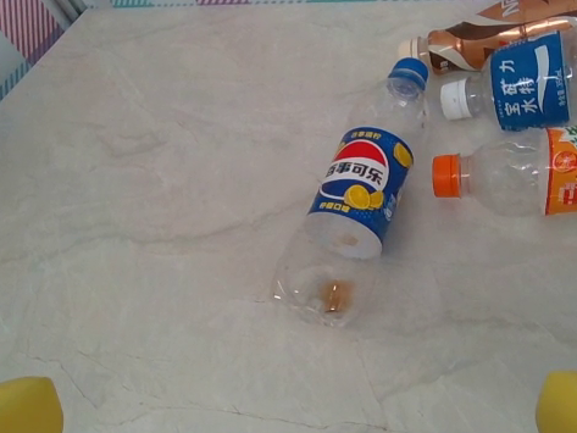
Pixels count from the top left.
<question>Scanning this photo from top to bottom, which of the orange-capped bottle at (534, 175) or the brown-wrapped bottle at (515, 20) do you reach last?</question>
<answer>The orange-capped bottle</answer>
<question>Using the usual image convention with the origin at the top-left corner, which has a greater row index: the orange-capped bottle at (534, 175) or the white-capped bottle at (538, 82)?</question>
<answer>The orange-capped bottle</answer>
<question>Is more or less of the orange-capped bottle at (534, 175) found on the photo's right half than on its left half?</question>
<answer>More</answer>
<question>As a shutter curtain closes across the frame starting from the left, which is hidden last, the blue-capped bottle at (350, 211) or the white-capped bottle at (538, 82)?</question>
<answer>The white-capped bottle</answer>
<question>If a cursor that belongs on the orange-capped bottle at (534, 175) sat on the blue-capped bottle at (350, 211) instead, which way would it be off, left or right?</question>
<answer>Left</answer>
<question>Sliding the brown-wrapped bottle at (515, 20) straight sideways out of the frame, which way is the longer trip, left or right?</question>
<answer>Left</answer>
